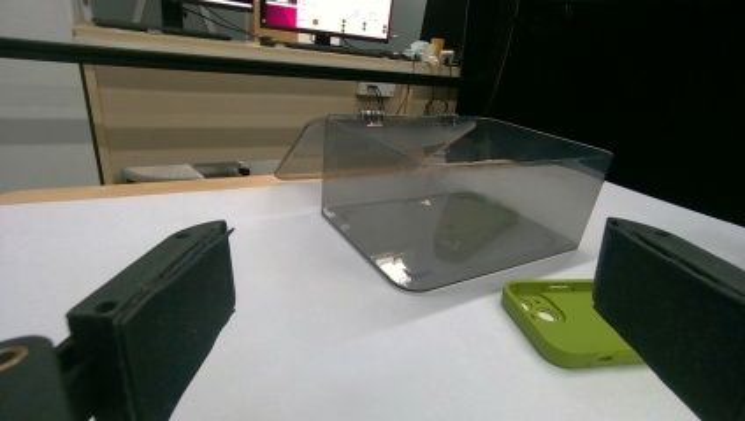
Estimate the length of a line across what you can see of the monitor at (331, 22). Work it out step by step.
Real span ≈ 59.8 cm
Edges: (260, 22), (389, 22)
Span in the image = 389 - 260 = 129 px
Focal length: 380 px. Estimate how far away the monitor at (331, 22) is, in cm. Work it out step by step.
Distance = focal length * real span / span in the image = 380 * 59.8 / 129 = 176.2 cm
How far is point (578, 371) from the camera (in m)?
0.226
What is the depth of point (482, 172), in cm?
26.1
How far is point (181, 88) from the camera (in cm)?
127.8
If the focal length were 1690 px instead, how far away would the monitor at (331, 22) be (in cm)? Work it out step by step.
Distance = focal length * real span / span in the image = 1690 * 59.8 / 129 = 783.4 cm
